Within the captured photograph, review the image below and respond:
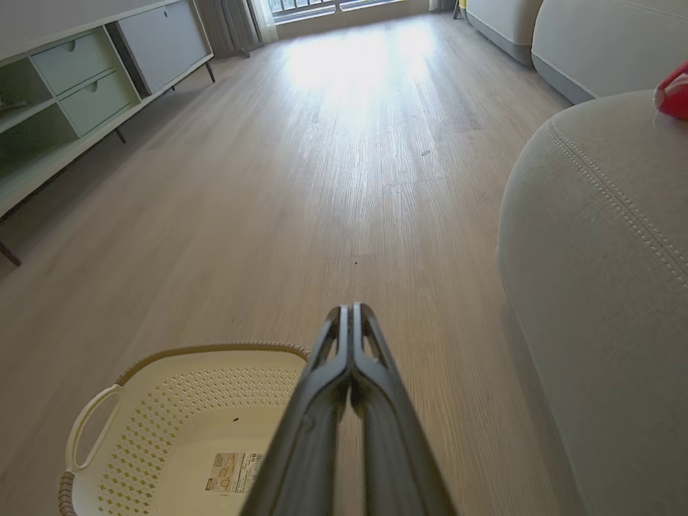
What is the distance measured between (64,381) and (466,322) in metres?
0.811

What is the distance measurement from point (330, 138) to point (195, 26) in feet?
5.114

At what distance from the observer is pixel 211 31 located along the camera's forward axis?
2.940 metres

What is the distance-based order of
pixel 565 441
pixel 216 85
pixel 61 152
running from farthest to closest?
pixel 216 85 > pixel 61 152 > pixel 565 441

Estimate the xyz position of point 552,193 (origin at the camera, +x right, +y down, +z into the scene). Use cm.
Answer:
(21.9, -6.7, 37.0)

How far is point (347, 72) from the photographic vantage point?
206.6 centimetres

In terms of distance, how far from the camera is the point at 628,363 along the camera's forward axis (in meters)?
0.252

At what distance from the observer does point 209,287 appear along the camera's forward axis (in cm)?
85.2

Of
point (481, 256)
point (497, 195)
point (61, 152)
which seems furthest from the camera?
point (61, 152)

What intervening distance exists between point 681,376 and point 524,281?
0.234 meters

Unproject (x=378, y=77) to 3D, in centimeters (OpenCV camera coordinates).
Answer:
(18.3, -94.6, 185.8)

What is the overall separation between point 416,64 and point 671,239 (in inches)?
77.57

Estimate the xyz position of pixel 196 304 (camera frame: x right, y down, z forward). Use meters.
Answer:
(-0.335, 0.108, 0.813)

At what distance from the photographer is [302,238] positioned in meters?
0.925

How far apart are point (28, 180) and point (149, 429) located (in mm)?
1095

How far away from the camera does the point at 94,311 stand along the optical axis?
0.866 m

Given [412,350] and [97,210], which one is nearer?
[412,350]

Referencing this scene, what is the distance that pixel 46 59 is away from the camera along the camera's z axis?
47.56 inches

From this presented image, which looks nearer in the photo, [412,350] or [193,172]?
[412,350]

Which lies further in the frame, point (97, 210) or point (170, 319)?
point (97, 210)

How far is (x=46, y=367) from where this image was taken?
75.8 cm

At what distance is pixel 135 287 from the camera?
90.5 centimetres

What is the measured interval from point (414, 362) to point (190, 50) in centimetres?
235.0
